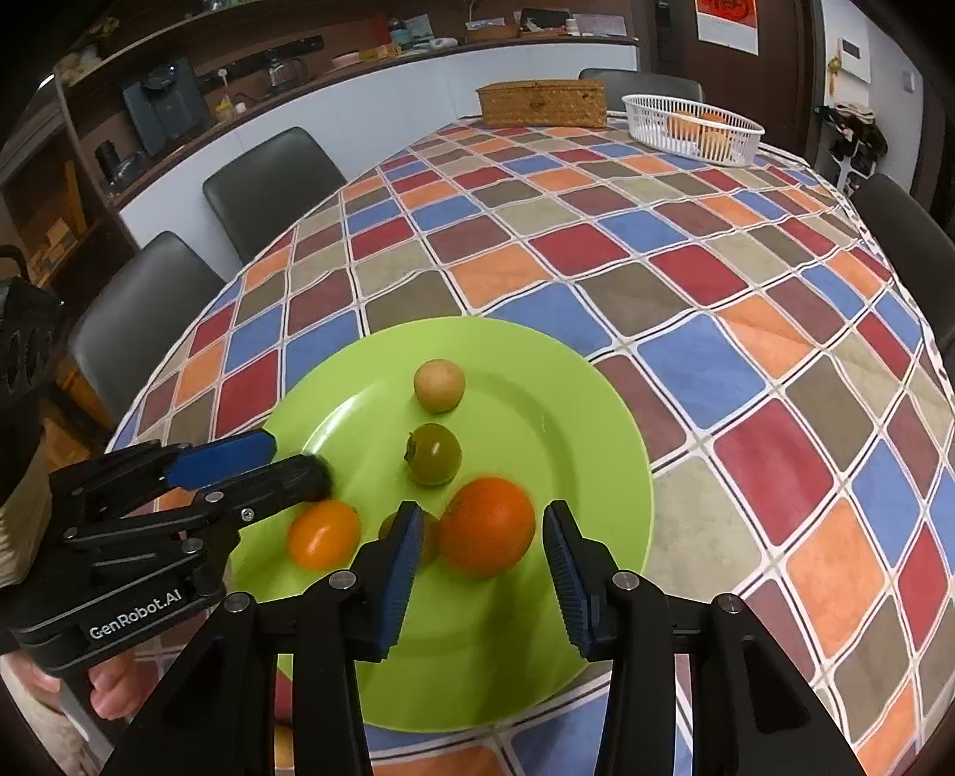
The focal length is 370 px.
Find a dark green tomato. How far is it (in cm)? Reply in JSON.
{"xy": [434, 454], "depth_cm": 16.3}
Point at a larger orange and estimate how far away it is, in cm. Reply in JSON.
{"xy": [487, 529], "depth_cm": 12.3}
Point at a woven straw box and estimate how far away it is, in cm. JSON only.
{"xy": [541, 103], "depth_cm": 52.1}
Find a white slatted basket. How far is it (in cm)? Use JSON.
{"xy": [693, 128], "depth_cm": 36.7}
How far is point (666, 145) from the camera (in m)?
0.427
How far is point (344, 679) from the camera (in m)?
0.044
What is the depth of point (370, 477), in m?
0.188
